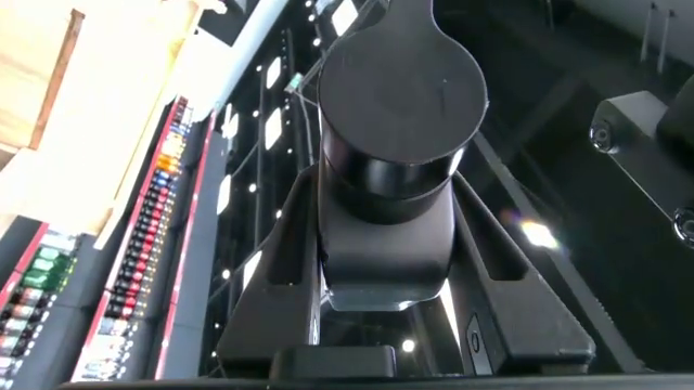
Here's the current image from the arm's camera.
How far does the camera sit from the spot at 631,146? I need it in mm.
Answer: About 186 millimeters.
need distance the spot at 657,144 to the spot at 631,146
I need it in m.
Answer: Estimated: 0.015 meters.
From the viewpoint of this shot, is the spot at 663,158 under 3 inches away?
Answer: no
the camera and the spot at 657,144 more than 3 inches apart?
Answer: yes
